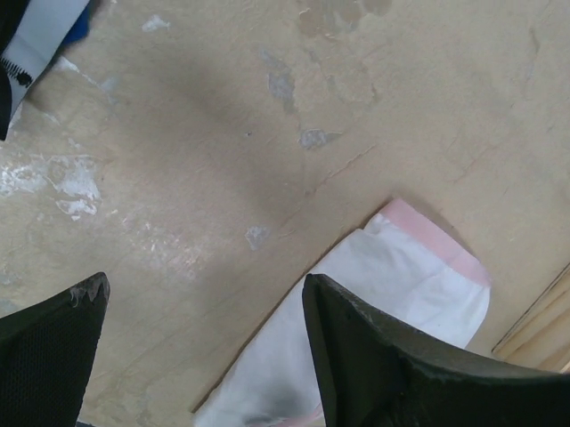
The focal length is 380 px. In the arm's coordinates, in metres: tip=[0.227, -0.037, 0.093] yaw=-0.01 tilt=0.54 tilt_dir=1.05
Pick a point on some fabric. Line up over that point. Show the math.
Fabric: pixel (404, 267)
Where the gripper would land: (178, 210)
Offset right in the image ~ 0.168 m
Offset up in the image ~ -0.060 m
Image right, in the arm's axes = (cos(yaw), sin(yaw)) = (cos(-0.01), sin(-0.01)) = (1.000, -0.010)
Image up, in the arm's axes = (-sin(yaw), cos(yaw)) = (0.010, 1.000)
Move = offset right * image right + offset up * image up = 0.168 * (1.000, -0.010) + (-0.060) * (0.010, 1.000) = (0.167, -0.062) m
New position = tip + move = (0.227, -0.037) + (0.167, -0.062) = (0.394, -0.099) m
Length of the move = sqrt(0.167**2 + (-0.062)**2) = 0.178 m
Lined up before moving (within 0.02 m)? 0.178 >= 0.02, so no
